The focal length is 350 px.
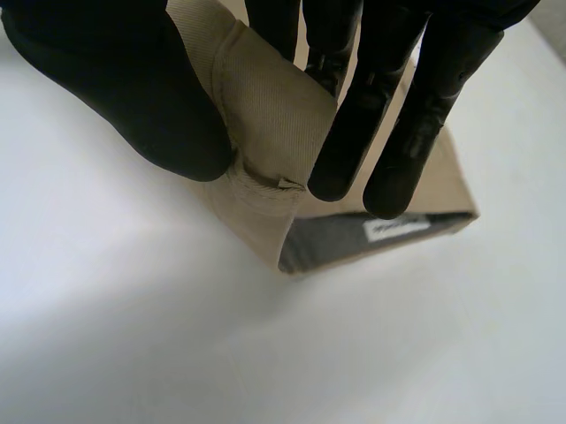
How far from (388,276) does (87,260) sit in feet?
0.71

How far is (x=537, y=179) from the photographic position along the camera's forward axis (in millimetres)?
426

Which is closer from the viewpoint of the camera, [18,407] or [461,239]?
[18,407]

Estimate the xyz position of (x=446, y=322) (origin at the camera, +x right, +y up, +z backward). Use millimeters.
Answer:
(135, -92, -280)

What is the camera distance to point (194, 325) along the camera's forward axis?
21.1cm

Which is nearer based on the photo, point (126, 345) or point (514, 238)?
point (126, 345)

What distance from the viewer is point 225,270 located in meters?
0.23

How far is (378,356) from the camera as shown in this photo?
0.806 ft

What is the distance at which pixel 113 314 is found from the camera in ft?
0.65

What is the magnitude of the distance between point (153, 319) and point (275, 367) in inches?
3.17

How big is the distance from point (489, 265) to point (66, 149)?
0.37 m

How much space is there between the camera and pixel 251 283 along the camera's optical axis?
235mm

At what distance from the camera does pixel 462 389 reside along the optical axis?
0.850 feet

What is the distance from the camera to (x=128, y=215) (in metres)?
0.23

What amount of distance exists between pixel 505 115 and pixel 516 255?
0.22 meters

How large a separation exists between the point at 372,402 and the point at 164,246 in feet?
0.56

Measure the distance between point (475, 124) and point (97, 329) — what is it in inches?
17.92

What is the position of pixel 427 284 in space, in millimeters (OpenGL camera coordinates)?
(123, -63, -290)

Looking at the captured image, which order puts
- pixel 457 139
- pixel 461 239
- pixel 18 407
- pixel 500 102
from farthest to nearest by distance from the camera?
pixel 500 102 > pixel 457 139 > pixel 461 239 > pixel 18 407

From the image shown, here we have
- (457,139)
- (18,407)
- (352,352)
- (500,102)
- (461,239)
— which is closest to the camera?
(18,407)

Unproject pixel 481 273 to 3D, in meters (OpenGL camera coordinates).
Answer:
(0.187, -0.060, -0.320)

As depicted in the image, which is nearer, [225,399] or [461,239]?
[225,399]

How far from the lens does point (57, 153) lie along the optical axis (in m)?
0.23
